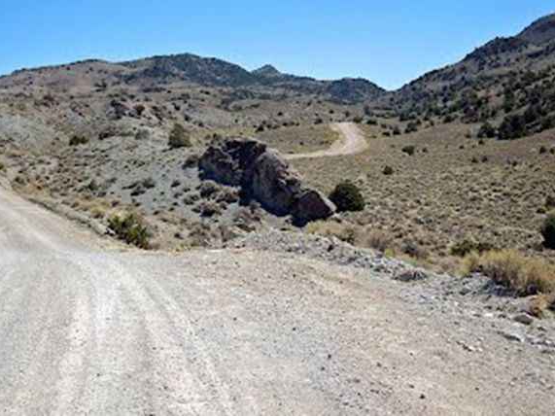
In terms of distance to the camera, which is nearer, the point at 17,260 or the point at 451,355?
the point at 451,355

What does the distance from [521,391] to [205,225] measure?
990 inches

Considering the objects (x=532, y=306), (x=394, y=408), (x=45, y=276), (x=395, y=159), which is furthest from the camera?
(x=395, y=159)

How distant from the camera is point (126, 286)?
39.3ft

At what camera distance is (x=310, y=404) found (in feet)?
22.0

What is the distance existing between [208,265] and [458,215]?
2925cm

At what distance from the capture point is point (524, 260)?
1246 cm

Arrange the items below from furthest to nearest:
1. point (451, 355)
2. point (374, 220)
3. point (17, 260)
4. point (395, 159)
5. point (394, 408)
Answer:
point (395, 159)
point (374, 220)
point (17, 260)
point (451, 355)
point (394, 408)

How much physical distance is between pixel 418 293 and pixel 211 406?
21.5 ft

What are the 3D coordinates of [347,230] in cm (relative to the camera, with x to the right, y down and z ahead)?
(272, 89, 2354)

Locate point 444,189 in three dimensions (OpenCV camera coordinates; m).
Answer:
(13.10, -1.49, 47.65)

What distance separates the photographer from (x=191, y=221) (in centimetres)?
3436

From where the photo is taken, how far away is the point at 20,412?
628 centimetres

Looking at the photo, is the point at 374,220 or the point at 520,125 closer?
the point at 374,220

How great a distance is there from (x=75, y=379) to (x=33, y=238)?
1446cm

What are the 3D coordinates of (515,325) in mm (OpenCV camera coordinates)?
(3854, 1900, 9893)

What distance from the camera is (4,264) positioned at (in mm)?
14805

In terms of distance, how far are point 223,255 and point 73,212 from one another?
13791 mm

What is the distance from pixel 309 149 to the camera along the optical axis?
7536 cm

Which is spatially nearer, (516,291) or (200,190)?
(516,291)

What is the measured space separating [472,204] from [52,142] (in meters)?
51.6

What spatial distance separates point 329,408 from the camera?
6.64 m

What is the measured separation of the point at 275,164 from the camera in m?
39.4
